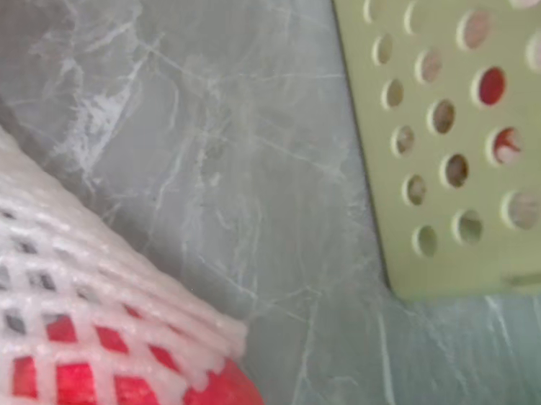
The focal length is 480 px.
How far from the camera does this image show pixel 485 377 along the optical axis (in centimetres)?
19.1

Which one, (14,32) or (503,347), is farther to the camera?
(503,347)

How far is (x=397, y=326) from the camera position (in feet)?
0.593

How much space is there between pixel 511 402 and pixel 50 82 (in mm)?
189

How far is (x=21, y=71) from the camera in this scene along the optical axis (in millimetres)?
145

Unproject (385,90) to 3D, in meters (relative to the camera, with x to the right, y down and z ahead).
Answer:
(0.034, -0.033, 0.176)

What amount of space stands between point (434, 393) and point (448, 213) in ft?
0.208

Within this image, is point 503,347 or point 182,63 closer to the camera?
point 182,63

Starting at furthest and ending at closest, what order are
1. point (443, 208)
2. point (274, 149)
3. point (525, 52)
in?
point (274, 149)
point (443, 208)
point (525, 52)

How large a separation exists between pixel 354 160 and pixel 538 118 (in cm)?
6.9

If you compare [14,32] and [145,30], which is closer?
[14,32]

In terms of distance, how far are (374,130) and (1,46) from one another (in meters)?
0.126

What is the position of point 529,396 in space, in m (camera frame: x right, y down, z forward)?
(0.088, 0.065, 0.197)

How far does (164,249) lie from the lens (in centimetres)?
15.0

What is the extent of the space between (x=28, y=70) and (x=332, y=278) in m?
0.120

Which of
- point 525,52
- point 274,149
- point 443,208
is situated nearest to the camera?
point 525,52

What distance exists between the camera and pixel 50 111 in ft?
0.478

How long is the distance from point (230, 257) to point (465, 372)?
9.2 centimetres

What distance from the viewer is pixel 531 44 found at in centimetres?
13.0

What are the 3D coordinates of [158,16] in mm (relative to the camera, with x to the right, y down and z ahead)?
(-41, -61, 173)

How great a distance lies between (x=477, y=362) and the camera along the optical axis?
19.1cm

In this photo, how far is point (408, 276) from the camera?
0.170 meters

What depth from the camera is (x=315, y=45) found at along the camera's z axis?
0.198 m
